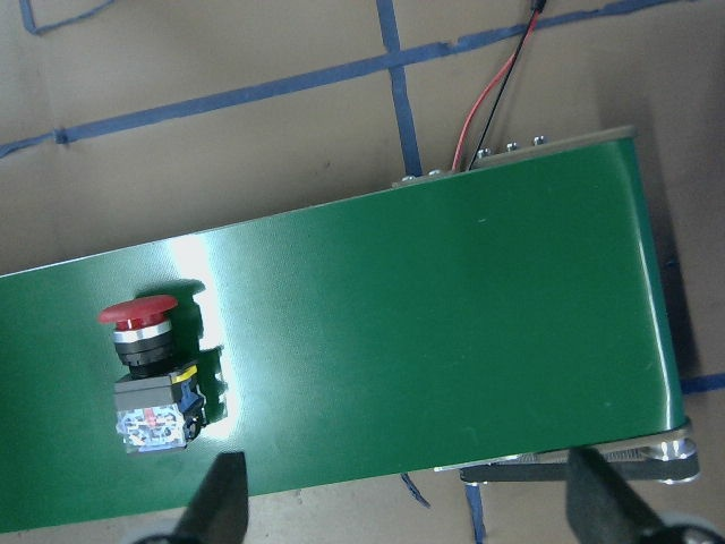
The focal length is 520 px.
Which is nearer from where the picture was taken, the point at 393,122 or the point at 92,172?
the point at 393,122

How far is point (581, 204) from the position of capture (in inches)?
10.37

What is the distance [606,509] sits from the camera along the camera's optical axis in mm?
121

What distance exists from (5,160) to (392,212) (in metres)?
0.29

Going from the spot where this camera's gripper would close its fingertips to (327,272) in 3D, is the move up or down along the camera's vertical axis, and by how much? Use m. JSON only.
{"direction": "up", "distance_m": 0.058}

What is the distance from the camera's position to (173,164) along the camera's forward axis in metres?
0.36

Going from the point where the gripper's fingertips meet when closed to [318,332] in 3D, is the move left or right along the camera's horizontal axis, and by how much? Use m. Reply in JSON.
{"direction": "left", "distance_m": 0.038}

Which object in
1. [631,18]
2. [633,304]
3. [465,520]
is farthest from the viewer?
[465,520]

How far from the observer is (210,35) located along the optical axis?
350 millimetres

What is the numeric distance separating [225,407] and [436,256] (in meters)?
0.14

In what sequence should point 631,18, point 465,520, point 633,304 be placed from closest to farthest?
point 633,304 < point 631,18 < point 465,520

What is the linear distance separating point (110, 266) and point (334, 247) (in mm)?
128

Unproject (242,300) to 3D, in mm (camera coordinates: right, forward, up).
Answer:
(-69, 287, -18)

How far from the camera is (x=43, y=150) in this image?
36.9 centimetres

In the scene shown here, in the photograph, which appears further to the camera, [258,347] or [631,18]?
[631,18]

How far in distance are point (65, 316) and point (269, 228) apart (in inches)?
5.18

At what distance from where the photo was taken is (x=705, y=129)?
31.9 centimetres

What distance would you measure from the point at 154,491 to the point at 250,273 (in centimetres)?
13.7

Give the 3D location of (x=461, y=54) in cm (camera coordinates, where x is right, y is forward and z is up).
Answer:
(5.9, 33.3, 13.6)

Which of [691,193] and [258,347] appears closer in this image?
[258,347]

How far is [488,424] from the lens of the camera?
0.900ft

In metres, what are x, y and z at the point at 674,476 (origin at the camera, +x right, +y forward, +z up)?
(0.155, 0.265, -0.106)

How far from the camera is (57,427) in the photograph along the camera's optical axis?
0.997 feet

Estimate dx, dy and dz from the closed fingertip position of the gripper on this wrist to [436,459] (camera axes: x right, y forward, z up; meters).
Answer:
(0.025, 0.118, -0.041)

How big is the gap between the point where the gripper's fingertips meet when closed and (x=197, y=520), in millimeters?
68

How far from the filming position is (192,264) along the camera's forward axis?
289 millimetres

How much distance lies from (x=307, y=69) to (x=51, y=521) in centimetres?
31.7
